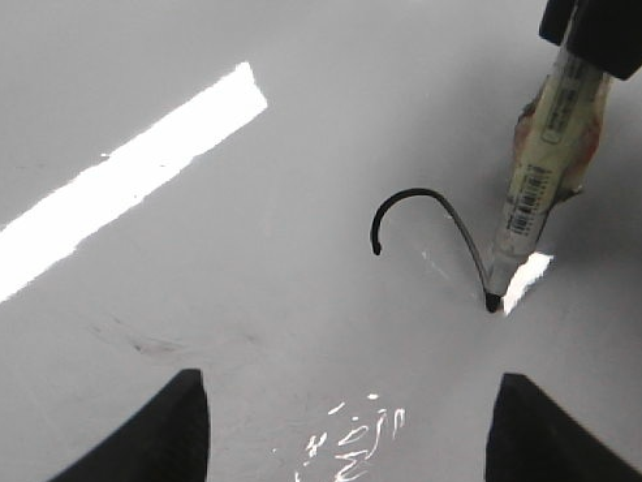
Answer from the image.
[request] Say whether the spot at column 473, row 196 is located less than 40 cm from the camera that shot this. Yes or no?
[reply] Yes.
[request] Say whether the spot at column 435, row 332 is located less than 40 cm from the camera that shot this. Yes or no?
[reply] Yes.
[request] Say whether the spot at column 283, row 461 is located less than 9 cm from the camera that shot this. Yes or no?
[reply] No.
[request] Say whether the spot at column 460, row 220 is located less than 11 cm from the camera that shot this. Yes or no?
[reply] No.
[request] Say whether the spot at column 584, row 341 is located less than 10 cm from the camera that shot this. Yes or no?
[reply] No.
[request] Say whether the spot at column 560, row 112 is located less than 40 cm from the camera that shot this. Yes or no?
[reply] Yes.
